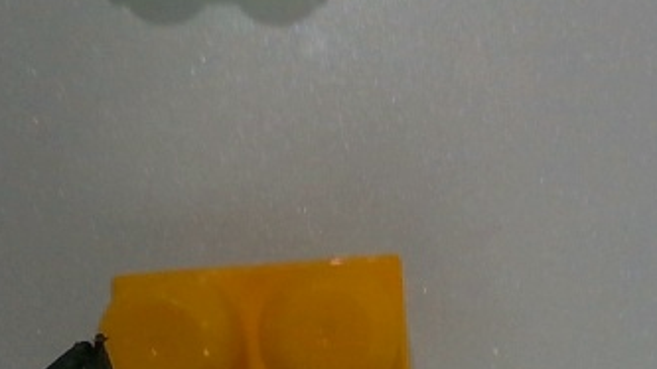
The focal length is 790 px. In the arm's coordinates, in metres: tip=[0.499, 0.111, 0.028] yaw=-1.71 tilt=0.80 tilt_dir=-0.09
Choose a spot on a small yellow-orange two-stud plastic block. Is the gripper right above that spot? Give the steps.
Small yellow-orange two-stud plastic block: at (261, 340)
Going straight down, the gripper lands at: (389, 347)
Offset right in the picture ≈ -0.025 m
Offset up in the picture ≈ 0.001 m
Picture right, in the arm's axes = (cos(yaw), sin(yaw)) = (cos(-1.71), sin(-1.71)) = (-0.139, -0.990)
Picture up, in the arm's axes = (-sin(yaw), cos(yaw)) = (0.990, -0.139)
Move = offset right × picture right + offset up × picture up = -0.025 × (-0.139, -0.990) + 0.001 × (0.990, -0.139) = (0.004, 0.025) m
Target = tip + move = (0.499, 0.111) + (0.004, 0.025) = (0.503, 0.136) m
Length of the move = √(0.004² + 0.025²) = 0.025 m
Lined up (within 0.02 m)? 0.025 ≥ 0.02, so no
